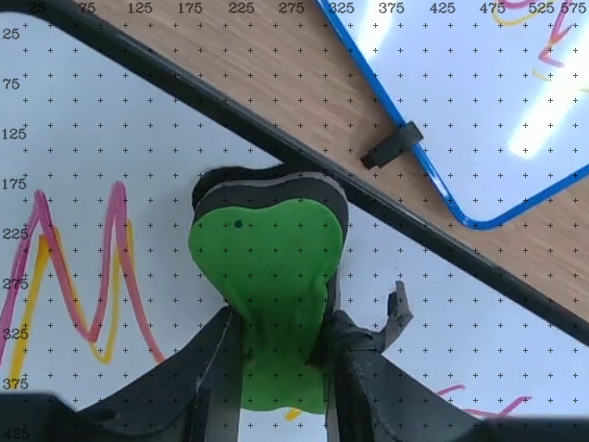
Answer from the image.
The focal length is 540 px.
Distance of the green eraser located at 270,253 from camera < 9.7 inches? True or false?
true
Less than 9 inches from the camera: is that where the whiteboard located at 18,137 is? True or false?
true
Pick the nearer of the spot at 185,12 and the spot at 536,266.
the spot at 185,12
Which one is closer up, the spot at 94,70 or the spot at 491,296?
the spot at 94,70
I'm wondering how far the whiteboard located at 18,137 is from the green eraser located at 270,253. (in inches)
around 2.8 inches
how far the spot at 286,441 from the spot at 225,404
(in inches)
around 4.5 inches
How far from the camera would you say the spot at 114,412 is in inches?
around 2.9 inches
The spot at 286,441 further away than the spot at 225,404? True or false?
true
